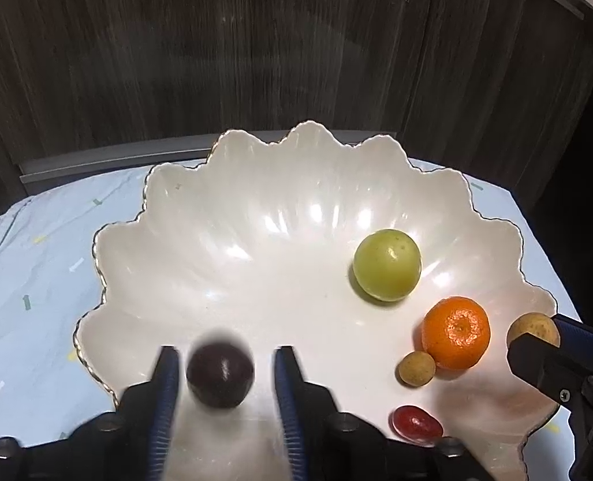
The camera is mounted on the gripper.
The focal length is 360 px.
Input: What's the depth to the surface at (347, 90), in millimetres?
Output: 456 millimetres.
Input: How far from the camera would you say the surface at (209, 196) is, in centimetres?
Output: 24.1 centimetres.
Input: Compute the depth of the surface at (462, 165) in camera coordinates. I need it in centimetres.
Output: 60.8 centimetres.
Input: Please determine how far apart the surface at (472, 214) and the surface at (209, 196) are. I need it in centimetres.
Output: 19.8 centimetres.
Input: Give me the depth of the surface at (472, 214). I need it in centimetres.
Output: 25.2 centimetres.
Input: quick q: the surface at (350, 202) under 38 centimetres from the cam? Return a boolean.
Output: True
